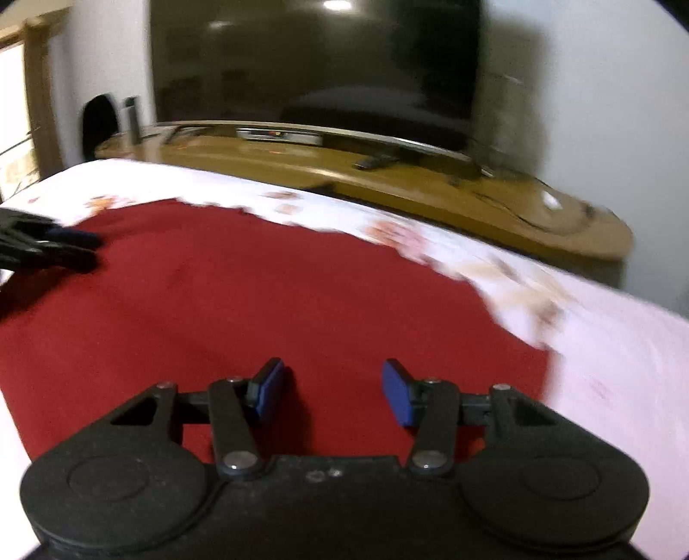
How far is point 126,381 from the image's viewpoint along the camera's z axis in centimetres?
14.4

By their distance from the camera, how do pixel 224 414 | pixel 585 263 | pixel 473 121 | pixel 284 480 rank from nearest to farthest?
pixel 284 480 → pixel 224 414 → pixel 585 263 → pixel 473 121

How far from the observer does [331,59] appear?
23.96 inches

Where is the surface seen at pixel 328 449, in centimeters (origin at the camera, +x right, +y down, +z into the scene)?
(-0.3, 6.7, 12.6)

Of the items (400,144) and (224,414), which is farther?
(400,144)

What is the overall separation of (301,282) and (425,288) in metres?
0.085

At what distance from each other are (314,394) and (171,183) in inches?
14.72

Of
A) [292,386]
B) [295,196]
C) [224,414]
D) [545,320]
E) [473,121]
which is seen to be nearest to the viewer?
[224,414]

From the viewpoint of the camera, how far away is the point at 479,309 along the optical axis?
0.648ft

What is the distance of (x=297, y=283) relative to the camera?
0.217 meters

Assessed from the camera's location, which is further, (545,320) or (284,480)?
(545,320)

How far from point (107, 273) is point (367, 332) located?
215 millimetres

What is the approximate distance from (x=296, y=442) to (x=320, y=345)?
0.195ft

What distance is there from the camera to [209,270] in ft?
0.737

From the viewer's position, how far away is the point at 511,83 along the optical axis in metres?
0.539

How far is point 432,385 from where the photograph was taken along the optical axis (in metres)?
0.098

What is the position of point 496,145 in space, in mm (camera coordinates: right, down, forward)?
(400, -366, 660)

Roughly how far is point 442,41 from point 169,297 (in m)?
0.679

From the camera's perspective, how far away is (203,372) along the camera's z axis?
15.4 centimetres

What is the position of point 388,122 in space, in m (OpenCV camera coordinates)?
(0.121, -0.391, 0.654)

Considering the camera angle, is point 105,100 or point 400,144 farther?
point 105,100

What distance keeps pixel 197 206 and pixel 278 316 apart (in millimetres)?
200

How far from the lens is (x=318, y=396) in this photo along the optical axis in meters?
0.147
